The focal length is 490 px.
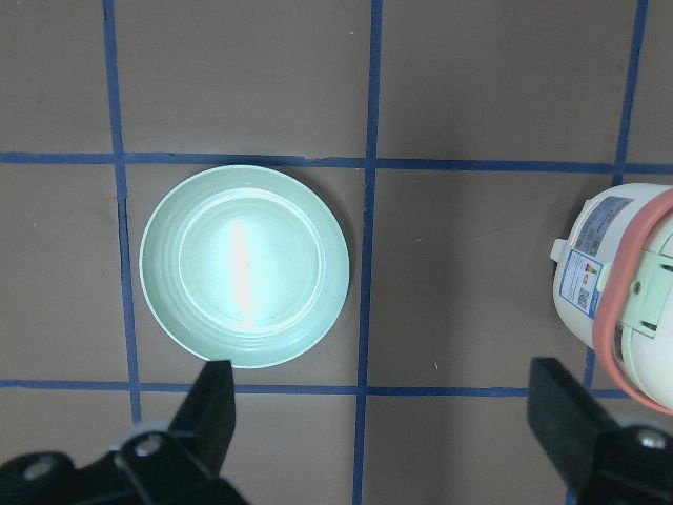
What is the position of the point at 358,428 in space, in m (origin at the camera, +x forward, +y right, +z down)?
(0.511, 0.018, 0.186)

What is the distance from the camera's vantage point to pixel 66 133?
18.37 inches

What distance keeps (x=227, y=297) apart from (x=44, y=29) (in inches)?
11.97

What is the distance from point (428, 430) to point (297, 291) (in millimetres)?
203

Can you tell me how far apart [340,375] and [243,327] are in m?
0.111

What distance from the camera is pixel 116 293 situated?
19.24 inches

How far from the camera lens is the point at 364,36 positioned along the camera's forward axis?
0.457 m

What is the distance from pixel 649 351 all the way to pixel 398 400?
0.248m

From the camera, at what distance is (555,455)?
130mm

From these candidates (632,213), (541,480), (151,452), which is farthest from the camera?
(541,480)

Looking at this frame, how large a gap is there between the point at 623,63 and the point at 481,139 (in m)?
0.152

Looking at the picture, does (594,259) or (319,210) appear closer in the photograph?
(594,259)

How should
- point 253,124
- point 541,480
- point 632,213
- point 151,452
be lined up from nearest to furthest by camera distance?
point 151,452 → point 632,213 → point 253,124 → point 541,480

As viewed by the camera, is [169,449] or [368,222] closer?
[169,449]

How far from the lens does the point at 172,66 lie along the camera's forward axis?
0.459 metres

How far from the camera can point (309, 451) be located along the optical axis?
1.685 feet

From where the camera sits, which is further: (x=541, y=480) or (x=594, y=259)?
(x=541, y=480)

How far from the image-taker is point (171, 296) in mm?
482

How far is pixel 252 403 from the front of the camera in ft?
1.661

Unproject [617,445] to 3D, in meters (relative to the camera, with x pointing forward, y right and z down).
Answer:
(0.108, 0.062, 0.043)

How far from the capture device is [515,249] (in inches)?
19.20

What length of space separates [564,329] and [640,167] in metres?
0.177

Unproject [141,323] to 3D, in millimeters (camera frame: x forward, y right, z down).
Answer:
(493, -203, 73)
